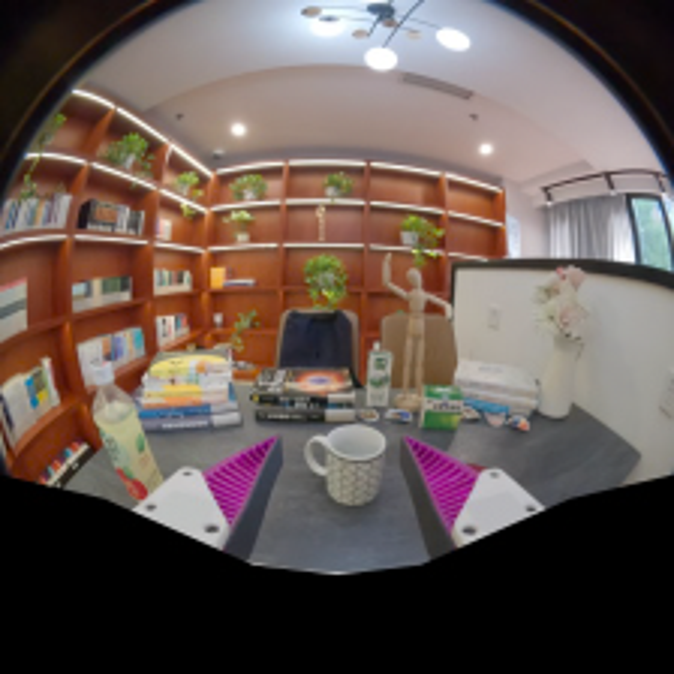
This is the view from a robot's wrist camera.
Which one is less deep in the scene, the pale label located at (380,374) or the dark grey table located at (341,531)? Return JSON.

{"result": "dark grey table"}

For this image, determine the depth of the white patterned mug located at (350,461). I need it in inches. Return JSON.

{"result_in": 11.4}

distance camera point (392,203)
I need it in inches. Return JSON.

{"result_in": 88.1}

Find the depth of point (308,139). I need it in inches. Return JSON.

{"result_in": 75.4}

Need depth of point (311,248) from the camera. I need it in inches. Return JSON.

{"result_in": 97.4}

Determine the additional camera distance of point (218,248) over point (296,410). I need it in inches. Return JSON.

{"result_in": 71.5}

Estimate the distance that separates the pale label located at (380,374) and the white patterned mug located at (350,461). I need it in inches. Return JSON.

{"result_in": 12.6}

